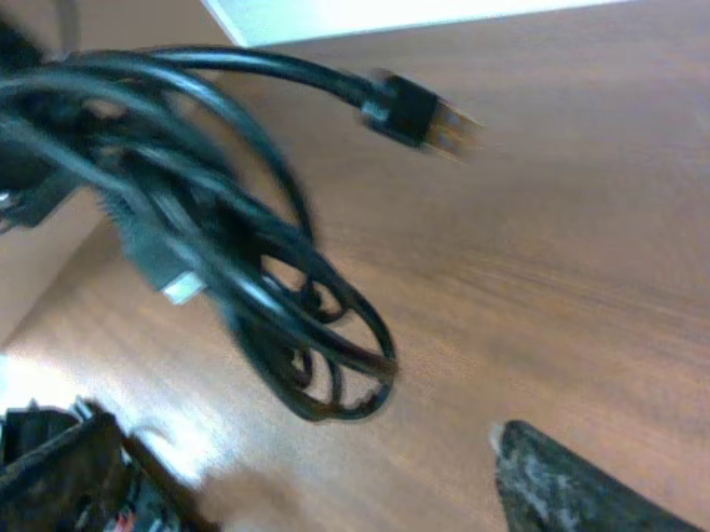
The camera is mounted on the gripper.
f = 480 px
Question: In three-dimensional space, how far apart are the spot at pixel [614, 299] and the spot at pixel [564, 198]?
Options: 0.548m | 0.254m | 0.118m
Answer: 0.118m

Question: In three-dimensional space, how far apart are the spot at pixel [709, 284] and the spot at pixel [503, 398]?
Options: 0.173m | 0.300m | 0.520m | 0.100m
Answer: 0.173m

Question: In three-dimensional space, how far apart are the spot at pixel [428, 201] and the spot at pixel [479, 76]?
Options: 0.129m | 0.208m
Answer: 0.208m

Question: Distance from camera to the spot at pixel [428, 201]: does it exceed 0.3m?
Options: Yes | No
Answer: Yes

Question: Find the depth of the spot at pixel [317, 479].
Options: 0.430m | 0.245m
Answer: 0.430m

